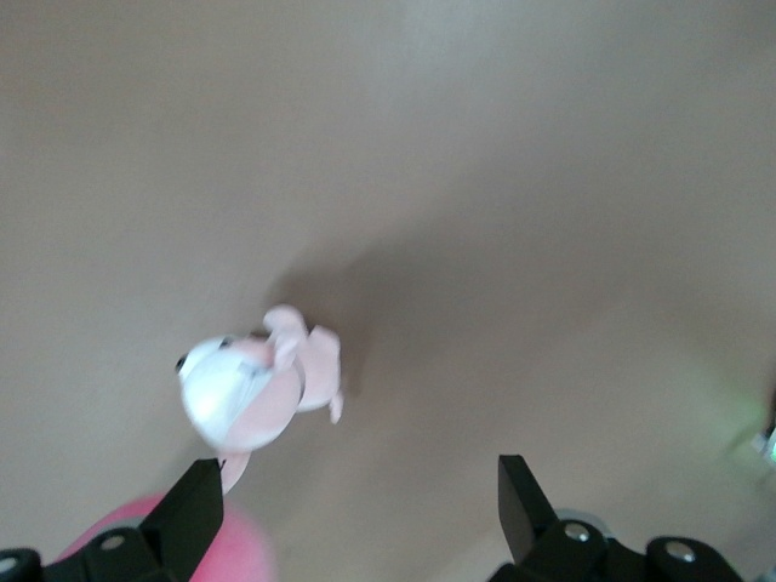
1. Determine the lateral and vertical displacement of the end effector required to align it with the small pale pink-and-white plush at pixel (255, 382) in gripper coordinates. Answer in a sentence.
The gripper should go 10.5 cm to the left and 4.6 cm down.
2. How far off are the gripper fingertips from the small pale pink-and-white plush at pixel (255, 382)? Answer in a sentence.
The small pale pink-and-white plush at pixel (255, 382) lies roughly 26.7 cm from the fingertips.
